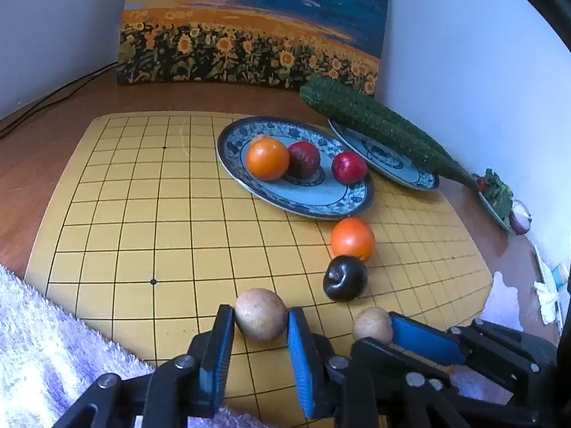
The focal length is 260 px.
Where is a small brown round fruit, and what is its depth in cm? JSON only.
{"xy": [260, 312], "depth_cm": 10.8}
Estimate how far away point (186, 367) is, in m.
0.07
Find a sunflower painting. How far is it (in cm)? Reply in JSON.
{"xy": [207, 37], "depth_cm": 28.4}
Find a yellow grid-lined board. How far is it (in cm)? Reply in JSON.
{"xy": [144, 202], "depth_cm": 16.4}
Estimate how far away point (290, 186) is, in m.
0.20
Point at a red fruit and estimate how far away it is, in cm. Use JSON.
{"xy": [348, 167], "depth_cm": 20.3}
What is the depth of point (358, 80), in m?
0.40
